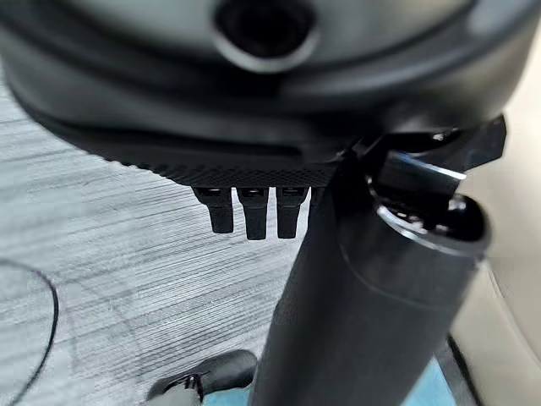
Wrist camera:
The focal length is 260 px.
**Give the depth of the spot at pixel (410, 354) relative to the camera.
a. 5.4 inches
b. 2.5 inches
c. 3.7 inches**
b

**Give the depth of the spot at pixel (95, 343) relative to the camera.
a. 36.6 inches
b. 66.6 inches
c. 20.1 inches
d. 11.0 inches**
c

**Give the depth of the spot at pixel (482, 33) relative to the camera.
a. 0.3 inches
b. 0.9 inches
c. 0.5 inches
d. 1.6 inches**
d

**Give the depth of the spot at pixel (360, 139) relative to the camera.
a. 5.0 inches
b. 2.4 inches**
b

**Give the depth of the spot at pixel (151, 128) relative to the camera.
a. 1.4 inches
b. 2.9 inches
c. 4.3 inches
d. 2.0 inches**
d

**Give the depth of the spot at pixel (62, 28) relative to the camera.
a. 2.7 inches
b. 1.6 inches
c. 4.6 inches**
b

